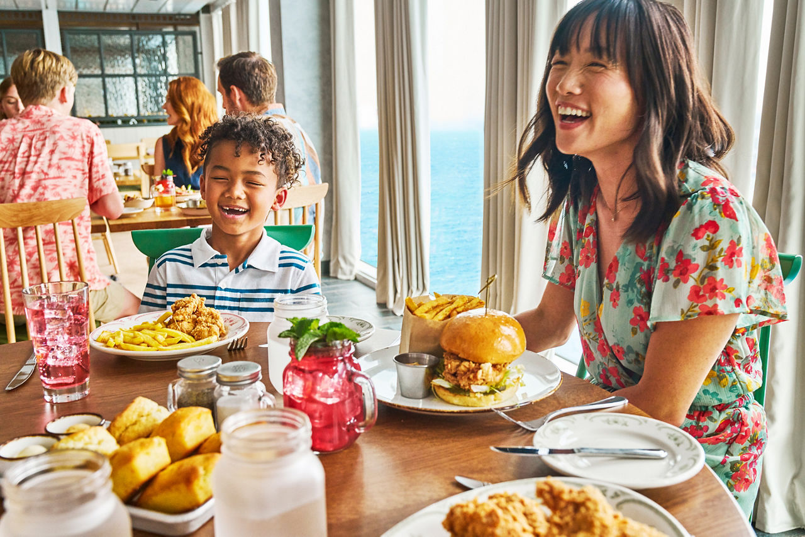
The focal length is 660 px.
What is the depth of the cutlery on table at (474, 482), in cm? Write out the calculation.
Edges: (454, 476), (488, 485)
Physical size ~ 4.1 cm
Size in pixels = sqrt((488 - 454)**2 + (485 - 476)**2) = 35 px
Depth = focal length * physical size / size in pixels = 660 * 4.1 / 35 = 77.3 cm
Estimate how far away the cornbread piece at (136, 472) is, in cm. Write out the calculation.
Edges: (113, 486), (165, 440)
Physical size ~ 7.0 cm
Size in pixels = sqrt((165 - 113)**2 + (486 - 440)**2) = 69 px
Depth = focal length * physical size / size in pixels = 660 * 7.0 / 69 = 67.0 cm
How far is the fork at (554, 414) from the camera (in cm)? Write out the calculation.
Edges: (497, 414), (627, 399)
Physical size ~ 18.9 cm
Size in pixels = sqrt((627 - 497)**2 + (414 - 399)**2) = 131 px
Depth = focal length * physical size / size in pixels = 660 * 18.9 / 131 = 95.2 cm
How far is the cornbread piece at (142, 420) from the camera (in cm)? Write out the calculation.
Edges: (116, 440), (157, 403)
Physical size ~ 6.6 cm
Size in pixels = sqrt((157 - 116)**2 + (440 - 403)**2) = 55 px
Depth = focal length * physical size / size in pixels = 660 * 6.6 / 55 = 79.2 cm
